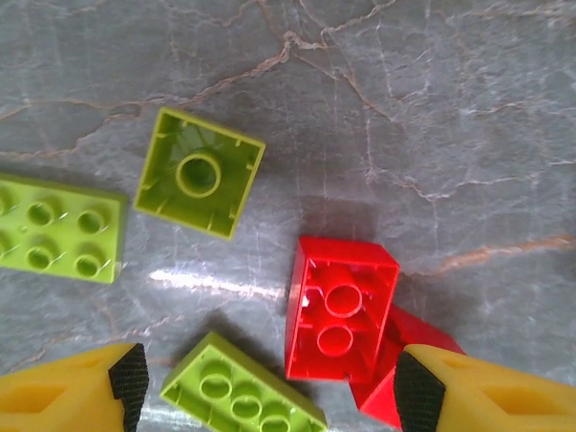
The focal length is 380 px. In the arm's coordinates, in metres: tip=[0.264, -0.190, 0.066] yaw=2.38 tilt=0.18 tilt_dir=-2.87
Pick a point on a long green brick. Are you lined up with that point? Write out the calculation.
Long green brick: pixel (33, 226)
Going straight down, the gripper lands at: (258, 270)
Offset right in the image ≈ -0.075 m
Offset up in the image ≈ 0.025 m
Image right, in the arm's axes = (cos(yaw), sin(yaw)) = (cos(2.38), sin(2.38)) = (-0.724, 0.690)
Image up, in the arm's axes = (-sin(yaw), cos(yaw)) = (-0.690, -0.724)
Move = offset right × image right + offset up × image up = -0.075 × (-0.724, 0.690) + 0.025 × (-0.690, -0.724) = (0.037, -0.070) m
Goal = tip + move = (0.264, -0.190) + (0.037, -0.070) = (0.301, -0.260) m
Distance to move = √(0.037² + (-0.070)²) = 0.079 m
Lined up (within 0.02 m)? 0.079 ≥ 0.02, so no
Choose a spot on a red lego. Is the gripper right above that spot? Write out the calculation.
Red lego: pixel (343, 279)
Going straight down, the gripper lands at: (258, 270)
Offset right in the image ≈ 0.027 m
Offset up in the image ≈ 0.005 m (measured parallel to the ground, though from here the point appears below the landing spot)
Image right, in the arm's axes = (cos(yaw), sin(yaw)) = (cos(2.38), sin(2.38)) = (-0.724, 0.690)
Image up, in the arm's axes = (-sin(yaw), cos(yaw)) = (-0.690, -0.724)
Move = offset right × image right + offset up × image up = 0.027 × (-0.724, 0.690) + 0.005 × (-0.690, -0.724) = (-0.023, 0.015) m
Goal = tip + move = (0.264, -0.190) + (-0.023, 0.015) = (0.241, -0.175) m
Distance to move = √((-0.023)² + 0.015²) = 0.027 m
Lined up (within 0.02 m)? 0.027 ≥ 0.02, so no
